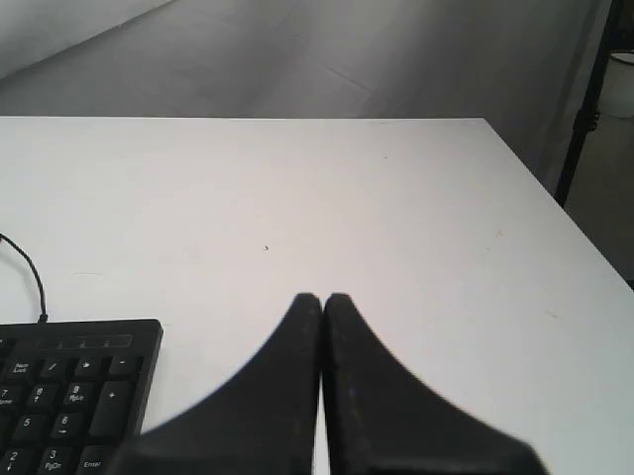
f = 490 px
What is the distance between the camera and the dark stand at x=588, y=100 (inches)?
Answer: 36.9 inches
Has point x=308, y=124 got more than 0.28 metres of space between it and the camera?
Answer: yep
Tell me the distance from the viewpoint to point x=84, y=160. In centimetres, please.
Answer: 56.3 centimetres
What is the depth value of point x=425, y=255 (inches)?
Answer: 17.3 inches
